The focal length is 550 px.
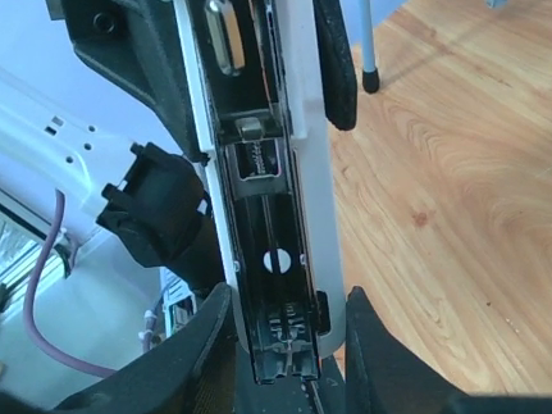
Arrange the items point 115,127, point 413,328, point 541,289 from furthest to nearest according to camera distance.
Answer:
point 115,127 > point 413,328 > point 541,289

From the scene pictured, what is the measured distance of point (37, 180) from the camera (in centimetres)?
79.5

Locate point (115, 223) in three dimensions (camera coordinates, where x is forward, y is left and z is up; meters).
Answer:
(0.477, 0.134, -0.014)

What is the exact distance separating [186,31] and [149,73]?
0.03 meters

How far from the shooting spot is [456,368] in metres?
0.34

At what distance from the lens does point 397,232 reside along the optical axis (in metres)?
0.45

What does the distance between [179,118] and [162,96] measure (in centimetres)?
1.4

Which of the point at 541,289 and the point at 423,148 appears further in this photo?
the point at 423,148

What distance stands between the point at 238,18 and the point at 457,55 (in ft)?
1.66

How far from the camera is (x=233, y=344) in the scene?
10.6 centimetres

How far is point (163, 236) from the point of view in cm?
47.9

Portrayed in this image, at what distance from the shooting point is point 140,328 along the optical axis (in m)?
0.61

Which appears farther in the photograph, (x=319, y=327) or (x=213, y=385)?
(x=319, y=327)

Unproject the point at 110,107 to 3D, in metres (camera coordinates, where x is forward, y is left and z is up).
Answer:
(0.779, 0.225, 0.137)

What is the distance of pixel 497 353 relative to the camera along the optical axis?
0.33 m

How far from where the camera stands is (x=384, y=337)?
0.337 feet

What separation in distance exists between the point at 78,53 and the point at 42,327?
69.0 cm

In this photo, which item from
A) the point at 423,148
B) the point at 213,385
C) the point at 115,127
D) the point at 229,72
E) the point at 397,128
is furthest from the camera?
the point at 115,127

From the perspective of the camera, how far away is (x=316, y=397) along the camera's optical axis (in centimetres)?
40.2

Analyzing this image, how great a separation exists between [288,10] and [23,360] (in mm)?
750

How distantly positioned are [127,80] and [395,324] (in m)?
0.30

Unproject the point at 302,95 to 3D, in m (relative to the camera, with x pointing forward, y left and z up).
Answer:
(0.116, -0.006, 0.023)
